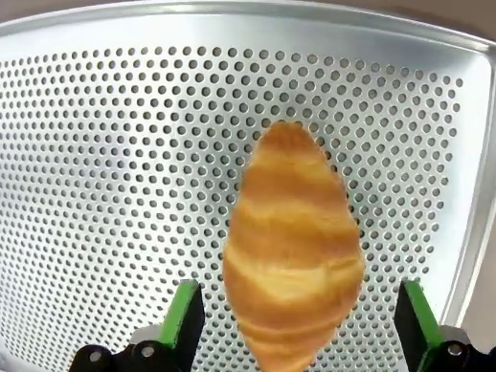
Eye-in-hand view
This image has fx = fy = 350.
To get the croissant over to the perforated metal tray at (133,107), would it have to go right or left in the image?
left

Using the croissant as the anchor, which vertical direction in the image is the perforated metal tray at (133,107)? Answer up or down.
up

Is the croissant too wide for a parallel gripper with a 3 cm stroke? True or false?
true

